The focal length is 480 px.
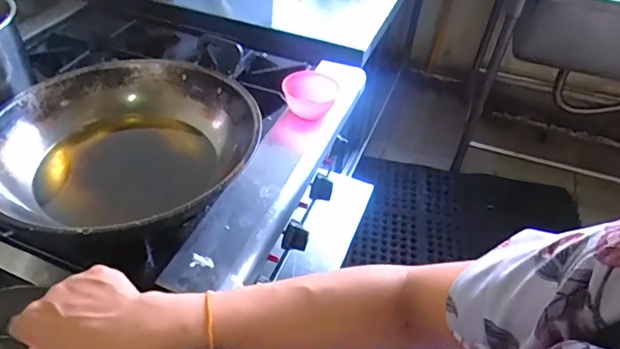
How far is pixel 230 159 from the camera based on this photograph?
718 millimetres

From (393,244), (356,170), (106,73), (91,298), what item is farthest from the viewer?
(356,170)

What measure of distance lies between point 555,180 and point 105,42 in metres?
1.660

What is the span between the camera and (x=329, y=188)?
0.938 meters

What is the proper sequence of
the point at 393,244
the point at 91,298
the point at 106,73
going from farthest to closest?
the point at 393,244, the point at 106,73, the point at 91,298

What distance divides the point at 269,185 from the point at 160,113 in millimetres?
230

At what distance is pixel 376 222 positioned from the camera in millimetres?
1761

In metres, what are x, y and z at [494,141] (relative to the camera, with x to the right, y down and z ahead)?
(0.846, -0.151, 2.221)

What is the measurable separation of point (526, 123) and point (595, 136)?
27.8cm

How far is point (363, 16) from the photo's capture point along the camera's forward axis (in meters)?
1.487

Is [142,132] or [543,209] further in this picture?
[543,209]

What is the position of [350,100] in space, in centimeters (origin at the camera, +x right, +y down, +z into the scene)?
(8.6, -15.6, 101.3)

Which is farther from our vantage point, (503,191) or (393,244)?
(503,191)

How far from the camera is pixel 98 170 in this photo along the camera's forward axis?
0.686 m

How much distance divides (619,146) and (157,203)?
2025 mm

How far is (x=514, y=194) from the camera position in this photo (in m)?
1.877

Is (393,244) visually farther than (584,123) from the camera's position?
No

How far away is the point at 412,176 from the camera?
1.896 meters

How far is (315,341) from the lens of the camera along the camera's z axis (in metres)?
0.351

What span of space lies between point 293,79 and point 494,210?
1274 millimetres

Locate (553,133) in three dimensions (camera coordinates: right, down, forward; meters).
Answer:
(1.067, -0.182, 2.134)

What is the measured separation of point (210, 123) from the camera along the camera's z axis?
0.772 meters

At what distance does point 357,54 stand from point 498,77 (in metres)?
1.164
